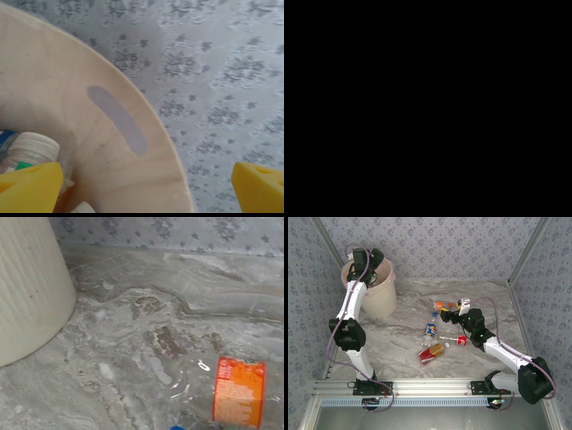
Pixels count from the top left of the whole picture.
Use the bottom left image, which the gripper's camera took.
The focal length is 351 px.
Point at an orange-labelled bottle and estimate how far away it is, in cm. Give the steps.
Location: (238, 391)
Edge pixels: (250, 426), (263, 362)
Span in pixels = sqrt((263 - 250)^2 + (426 - 362)^2) = 65 px
Physical span ≈ 5.7 cm
Depth = focal length * physical span / span in pixels = 351 * 5.7 / 65 = 30.8 cm
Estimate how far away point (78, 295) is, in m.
0.57
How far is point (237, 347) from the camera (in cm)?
40.1
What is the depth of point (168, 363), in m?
0.41
